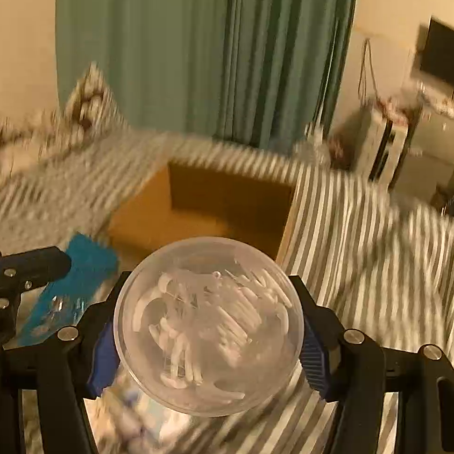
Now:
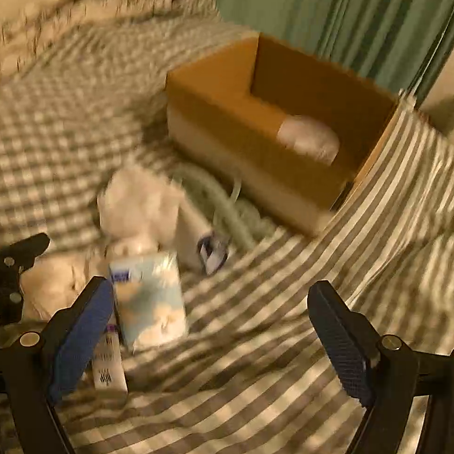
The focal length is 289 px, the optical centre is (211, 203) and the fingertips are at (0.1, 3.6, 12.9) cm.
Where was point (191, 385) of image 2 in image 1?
[210, 449]
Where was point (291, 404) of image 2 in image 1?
[280, 437]
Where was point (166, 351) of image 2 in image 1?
[183, 434]
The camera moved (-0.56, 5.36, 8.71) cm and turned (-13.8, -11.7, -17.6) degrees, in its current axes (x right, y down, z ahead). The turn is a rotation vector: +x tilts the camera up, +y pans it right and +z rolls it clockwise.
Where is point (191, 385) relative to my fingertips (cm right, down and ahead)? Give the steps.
In image 1: (210, 449)
Lens distortion: too large to triangulate
Estimated depth ≈ 18.1 cm
Right of the camera ≈ -1.4 cm
Down from the camera ≈ 13.3 cm
Offset = (right, down, depth) - fingertips = (-1.4, 13.3, 18.1) - (0.1, 3.6, 12.9) = (-1.5, 9.7, 5.2) cm
Would the fingertips close on that exact spot? no
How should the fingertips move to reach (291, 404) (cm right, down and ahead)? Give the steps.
In image 1: (280, 437)
Lens distortion: too large to triangulate
Estimated depth ≈ 15.0 cm
Right of the camera ≈ 5.2 cm
Down from the camera ≈ 13.2 cm
Offset = (right, down, depth) - fingertips = (5.2, 13.2, 15.0) - (0.1, 3.6, 12.9) = (5.1, 9.6, 2.1) cm
Would the fingertips close on that exact spot? no
